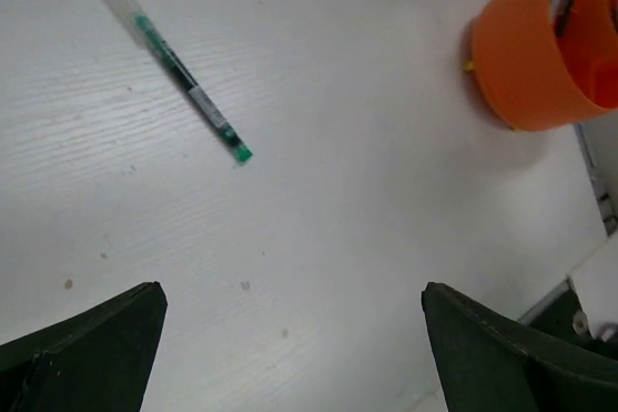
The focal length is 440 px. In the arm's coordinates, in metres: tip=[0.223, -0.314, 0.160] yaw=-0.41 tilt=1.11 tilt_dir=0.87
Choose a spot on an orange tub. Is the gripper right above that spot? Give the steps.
Orange tub: pixel (540, 81)
Spot straight below the gripper: (185, 298)
Error right in the image ~ 0.277 m
Error up in the image ~ 0.185 m
Image right, in the arm's axes = (cos(yaw), sin(yaw)) = (cos(-0.41), sin(-0.41)) = (0.917, -0.399)
Image up, in the arm's axes = (-sin(yaw), cos(yaw)) = (0.399, 0.917)
Move = error right * image right + error up * image up = 0.277 * (0.917, -0.399) + 0.185 * (0.399, 0.917) = (0.328, 0.059) m
Goal = tip + move = (0.223, -0.314) + (0.328, 0.059) = (0.551, -0.255) m
Length of the move = sqrt(0.328**2 + 0.059**2) = 0.333 m
Lined up (within 0.02 m)? 0.333 >= 0.02, so no
